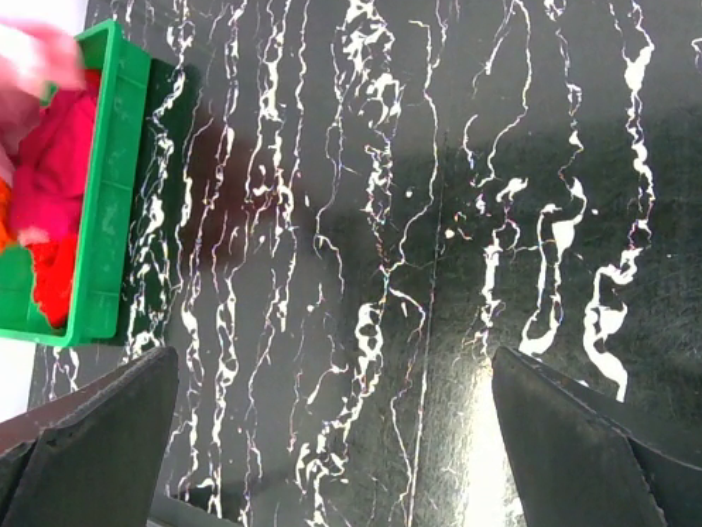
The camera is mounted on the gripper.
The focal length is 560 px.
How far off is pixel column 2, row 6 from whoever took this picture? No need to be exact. 76 centimeters
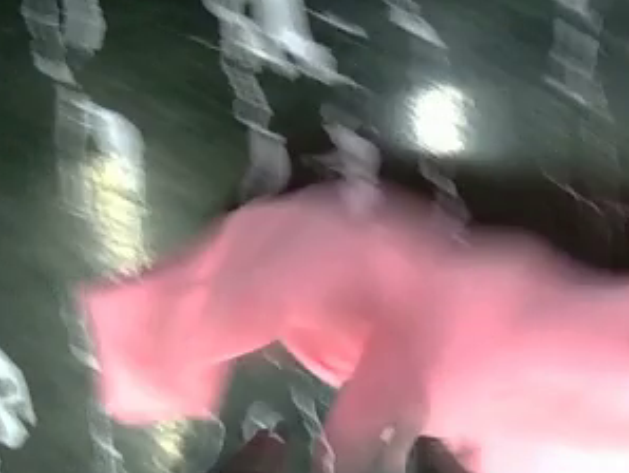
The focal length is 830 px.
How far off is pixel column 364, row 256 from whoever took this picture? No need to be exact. 24 centimeters
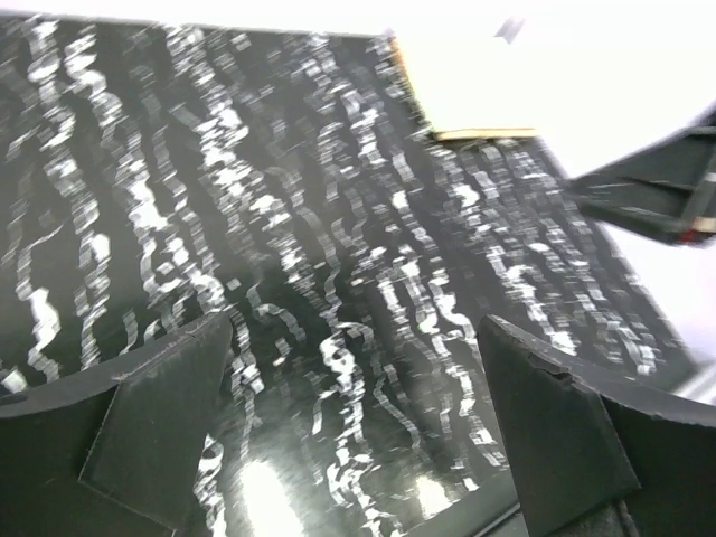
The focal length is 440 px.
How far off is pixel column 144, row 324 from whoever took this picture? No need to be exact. 41 centimeters
